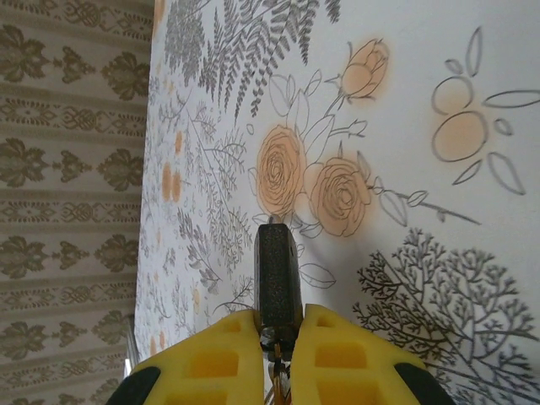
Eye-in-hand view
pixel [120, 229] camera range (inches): 21.3
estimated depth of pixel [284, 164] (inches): 5.5
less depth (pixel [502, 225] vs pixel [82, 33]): pixel [502, 225]
